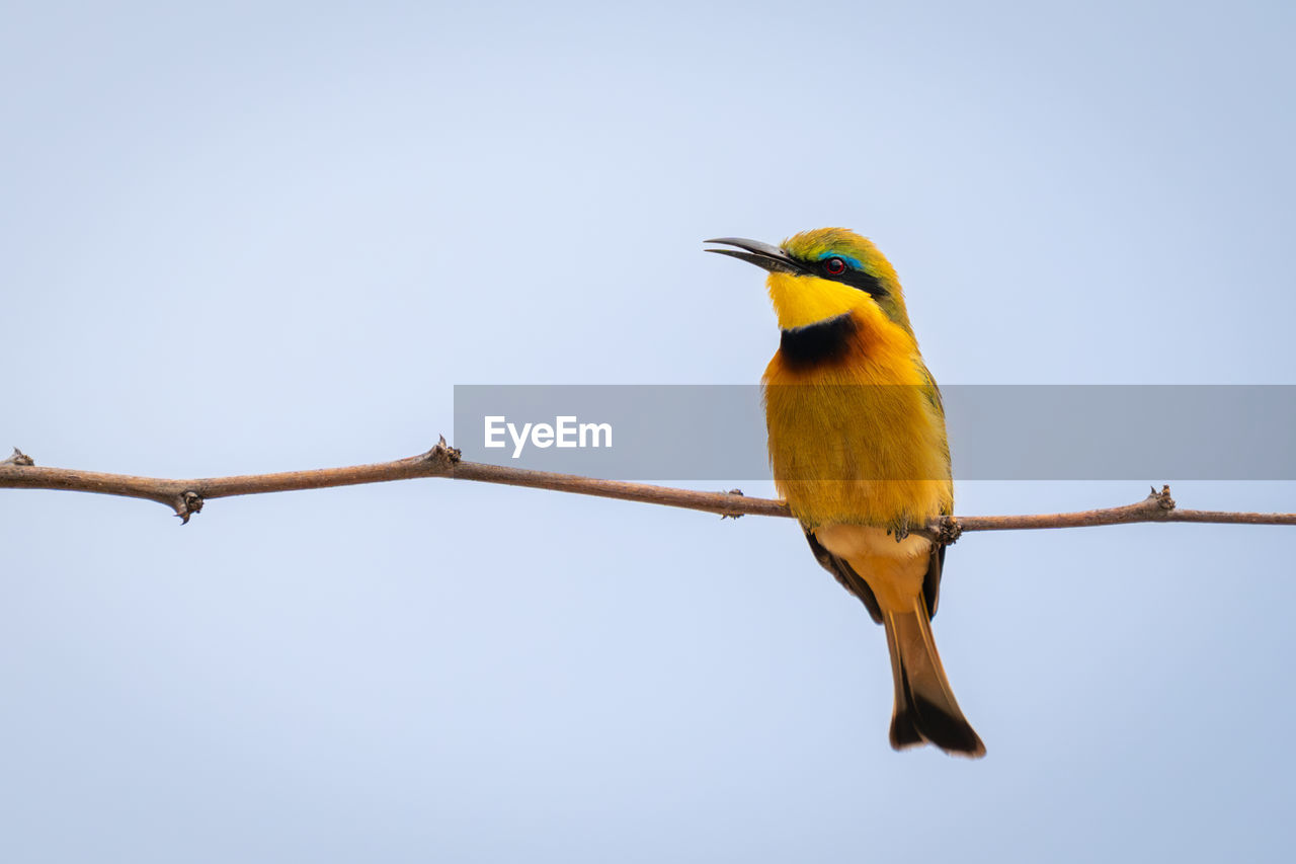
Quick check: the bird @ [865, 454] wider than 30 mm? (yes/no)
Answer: Yes
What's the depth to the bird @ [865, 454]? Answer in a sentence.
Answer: The estimated depth of the bird @ [865, 454] from the camera is 0.380 m.
